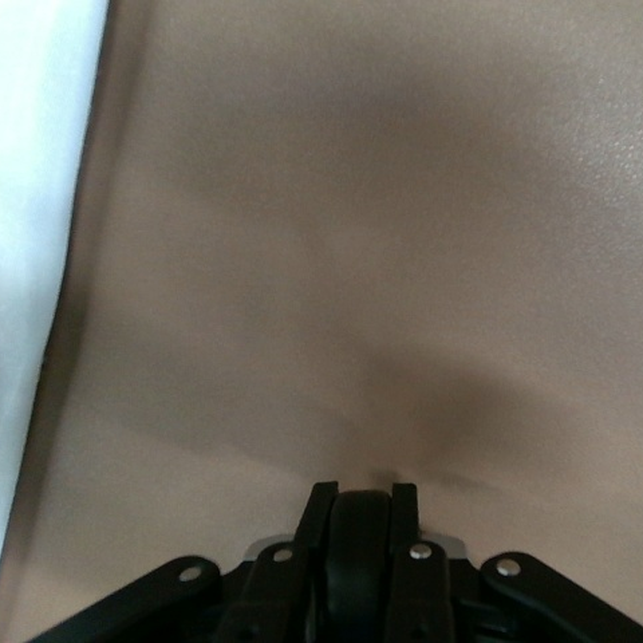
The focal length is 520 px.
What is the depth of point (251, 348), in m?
0.164
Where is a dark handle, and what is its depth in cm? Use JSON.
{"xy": [362, 537], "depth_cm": 12.3}
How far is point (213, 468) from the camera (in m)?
0.182
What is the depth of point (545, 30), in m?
0.124
